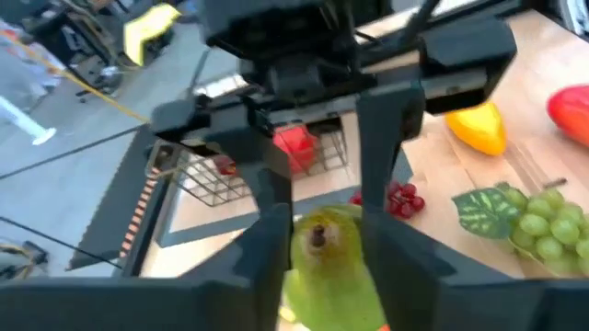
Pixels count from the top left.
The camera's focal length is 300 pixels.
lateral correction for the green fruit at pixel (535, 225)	right
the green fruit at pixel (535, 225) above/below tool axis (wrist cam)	down 8 cm
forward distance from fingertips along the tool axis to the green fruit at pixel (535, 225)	12 cm
